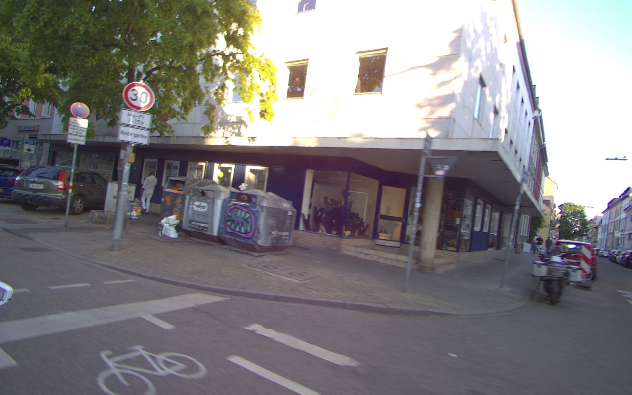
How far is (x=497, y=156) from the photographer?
7768mm

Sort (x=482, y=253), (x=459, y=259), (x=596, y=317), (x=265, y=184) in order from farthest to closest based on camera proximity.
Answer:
(x=482, y=253) → (x=265, y=184) → (x=459, y=259) → (x=596, y=317)

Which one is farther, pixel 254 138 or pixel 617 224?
pixel 617 224

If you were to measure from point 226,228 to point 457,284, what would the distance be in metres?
6.35

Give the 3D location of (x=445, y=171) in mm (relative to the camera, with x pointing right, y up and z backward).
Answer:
(2645, 693, -6701)

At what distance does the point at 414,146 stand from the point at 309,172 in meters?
4.70

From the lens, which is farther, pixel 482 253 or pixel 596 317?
pixel 482 253

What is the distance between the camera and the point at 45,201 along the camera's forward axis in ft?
35.8

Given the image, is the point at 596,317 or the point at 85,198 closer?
the point at 596,317

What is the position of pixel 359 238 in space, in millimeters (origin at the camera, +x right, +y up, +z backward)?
(1549, -1132, -11808)

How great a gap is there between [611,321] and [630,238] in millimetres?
66075

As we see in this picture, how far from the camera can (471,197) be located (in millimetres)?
13362

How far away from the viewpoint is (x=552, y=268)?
827cm

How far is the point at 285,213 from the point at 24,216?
8.96 metres

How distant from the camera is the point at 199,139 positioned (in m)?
12.5

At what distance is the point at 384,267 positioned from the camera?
966 cm

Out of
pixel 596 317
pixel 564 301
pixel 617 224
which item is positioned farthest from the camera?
pixel 617 224

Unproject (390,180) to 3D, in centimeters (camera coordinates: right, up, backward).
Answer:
(280, 97, -1251)

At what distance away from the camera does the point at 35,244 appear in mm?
7208

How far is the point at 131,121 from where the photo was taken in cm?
701

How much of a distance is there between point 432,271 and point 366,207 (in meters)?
4.96

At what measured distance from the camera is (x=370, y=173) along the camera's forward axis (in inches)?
465

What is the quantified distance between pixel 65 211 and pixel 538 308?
16.1 meters
